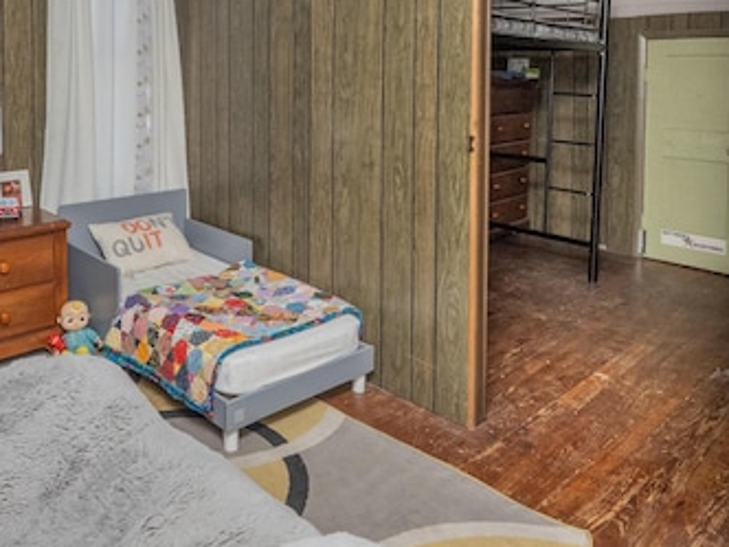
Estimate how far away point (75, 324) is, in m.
3.566
